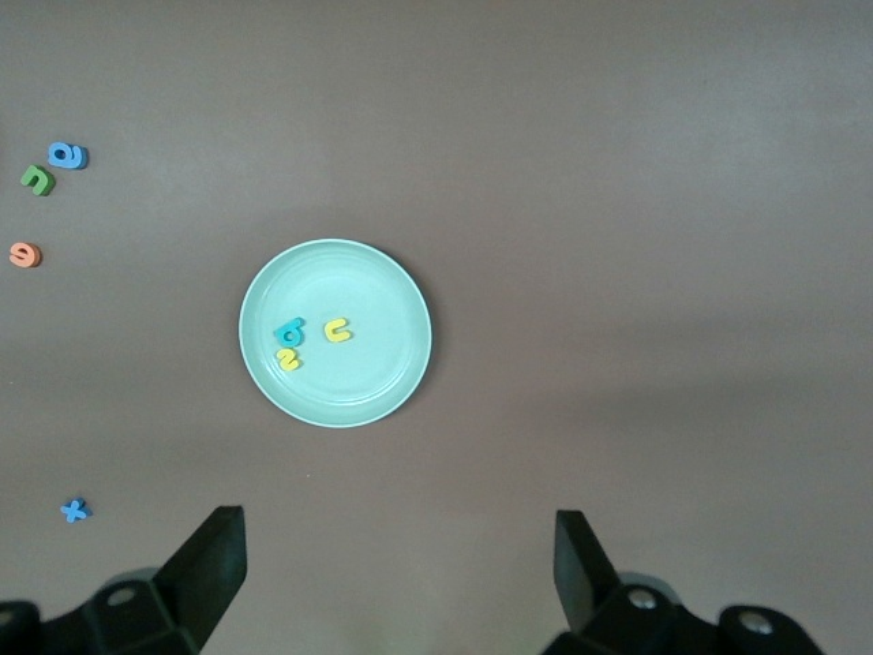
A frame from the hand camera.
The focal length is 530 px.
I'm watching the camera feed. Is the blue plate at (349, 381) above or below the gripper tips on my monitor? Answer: above
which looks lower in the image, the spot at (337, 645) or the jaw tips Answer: the spot at (337, 645)
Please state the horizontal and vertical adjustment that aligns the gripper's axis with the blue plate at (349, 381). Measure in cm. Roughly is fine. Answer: left by 8, then down by 4
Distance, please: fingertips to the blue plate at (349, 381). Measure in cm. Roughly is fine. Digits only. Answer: 42
